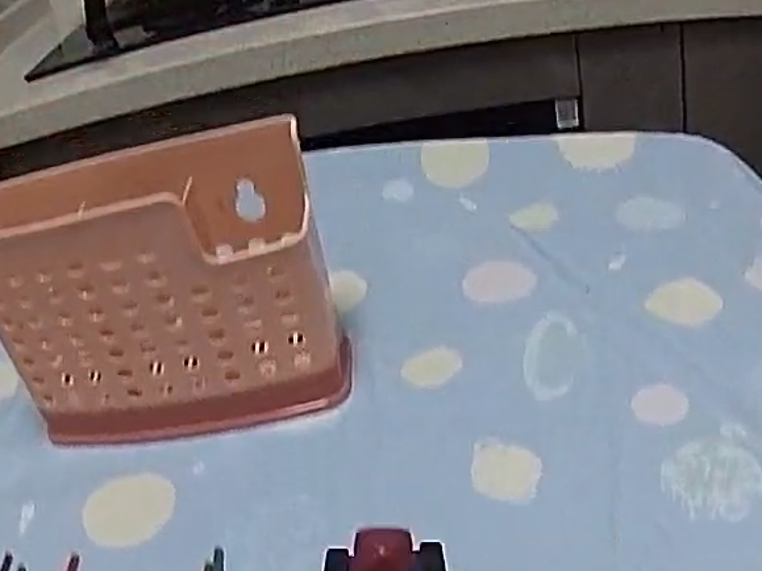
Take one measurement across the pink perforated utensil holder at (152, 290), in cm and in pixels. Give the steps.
Real size: about 15.8 cm
Opposite edges: (112, 154), (183, 436)
Size in the image = sqrt((183 - 112)^2 + (436 - 154)^2) = 291 px
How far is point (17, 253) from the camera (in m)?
0.37
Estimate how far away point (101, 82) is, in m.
0.82
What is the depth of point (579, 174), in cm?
57.6
